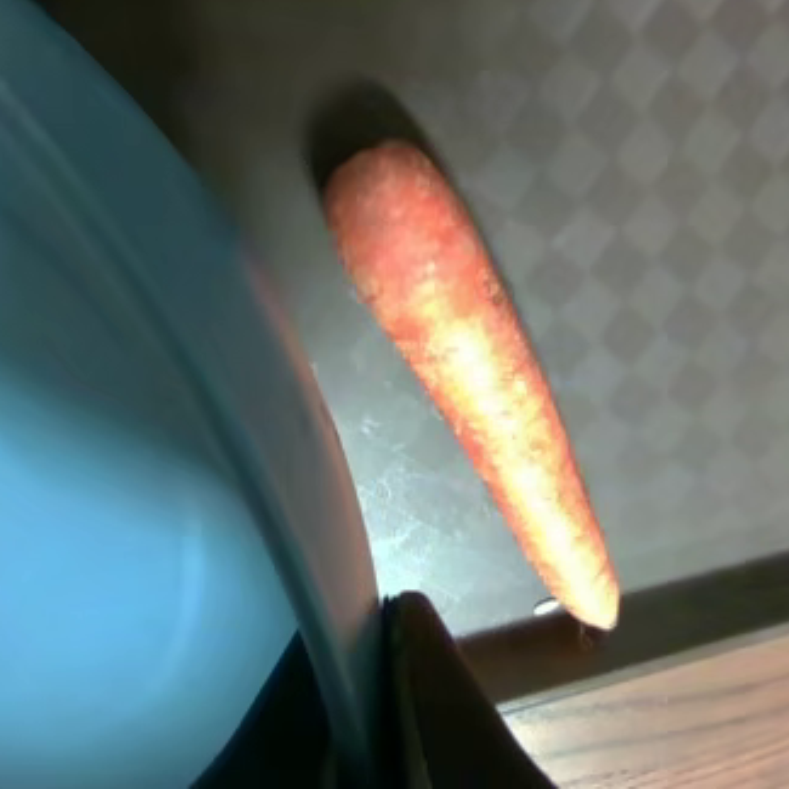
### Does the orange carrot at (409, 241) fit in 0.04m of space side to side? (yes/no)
yes

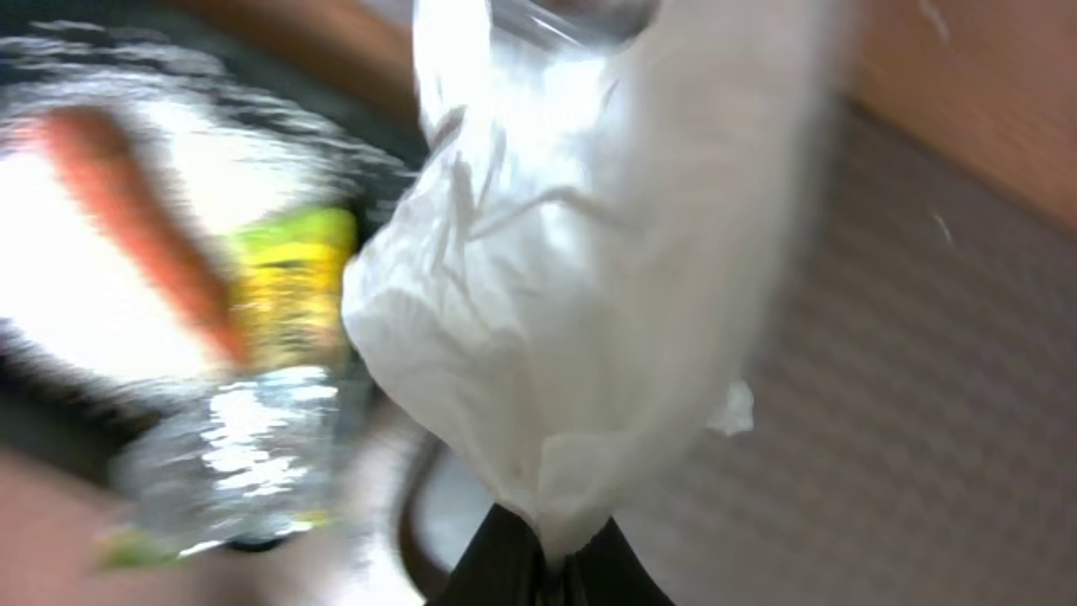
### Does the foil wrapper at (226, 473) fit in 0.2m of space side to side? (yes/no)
yes

